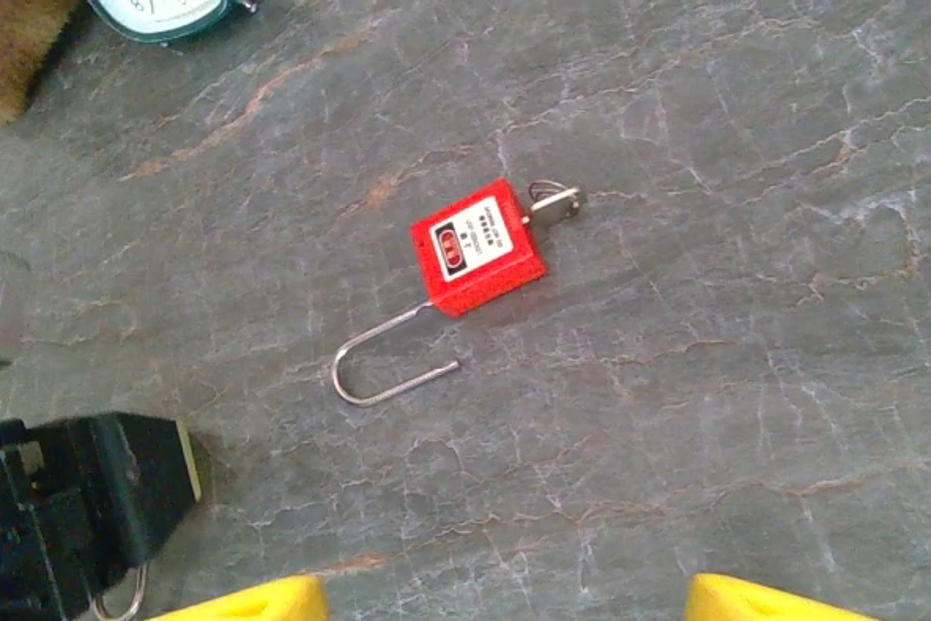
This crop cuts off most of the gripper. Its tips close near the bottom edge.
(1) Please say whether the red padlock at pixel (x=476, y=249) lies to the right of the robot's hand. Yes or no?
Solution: no
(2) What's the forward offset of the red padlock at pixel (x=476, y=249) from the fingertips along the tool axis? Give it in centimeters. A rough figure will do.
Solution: I'd say 17 cm.
